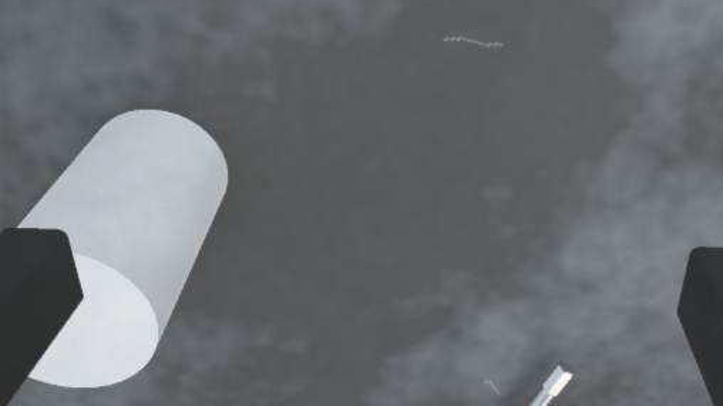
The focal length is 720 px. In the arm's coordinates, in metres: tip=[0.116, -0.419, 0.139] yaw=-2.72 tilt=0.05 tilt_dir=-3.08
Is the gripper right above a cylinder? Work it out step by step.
Cylinder: at (128, 240)
Going straight down, the gripper lands at: (396, 71)
Gap right in the image: about -0.052 m
Gap up in the image: about -0.015 m
Image right, in the arm's axes = (cos(yaw), sin(yaw)) = (cos(-2.72), sin(-2.72)) = (-0.912, -0.409)
Image up, in the arm's axes = (-sin(yaw), cos(yaw)) = (0.409, -0.912)
Move = gap right * image right + gap up * image up = -0.052 * (-0.912, -0.409) + (-0.015) * (0.409, -0.912) = (0.041, 0.035) m
Target = tip + move = (0.116, -0.419) + (0.041, 0.035) = (0.157, -0.384) m
Distance to move = sqrt(0.041^2 + 0.035^2) = 0.054 m
Lined up (within 0.02 m)? 0.054 >= 0.02, so no
